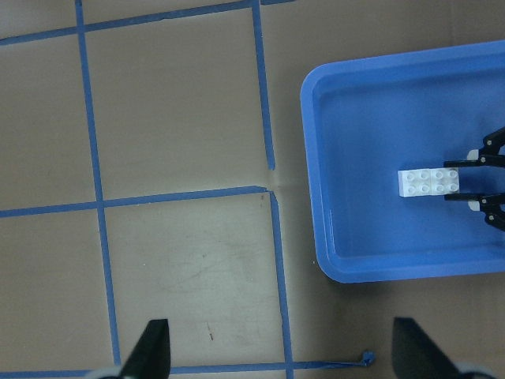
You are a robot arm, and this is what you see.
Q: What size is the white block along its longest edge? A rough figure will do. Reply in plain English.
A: That's around 7 centimeters.
